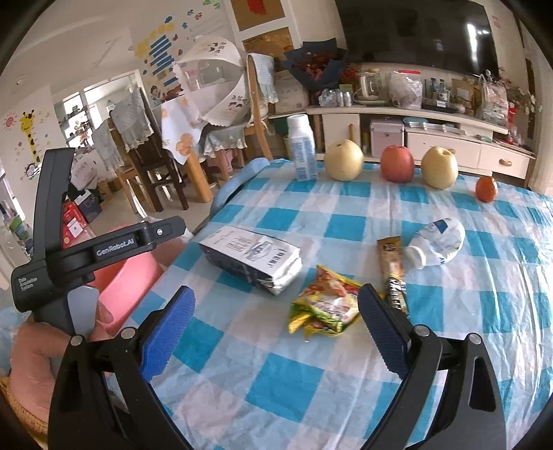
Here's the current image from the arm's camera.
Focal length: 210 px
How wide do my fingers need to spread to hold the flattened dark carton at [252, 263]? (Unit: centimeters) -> 6.1 cm
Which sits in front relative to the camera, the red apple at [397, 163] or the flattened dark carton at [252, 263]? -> The flattened dark carton
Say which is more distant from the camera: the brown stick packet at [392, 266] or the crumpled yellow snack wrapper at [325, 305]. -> The brown stick packet
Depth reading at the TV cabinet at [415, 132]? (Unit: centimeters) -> 100.8 cm
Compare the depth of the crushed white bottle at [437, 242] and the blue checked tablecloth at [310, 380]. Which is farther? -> The crushed white bottle
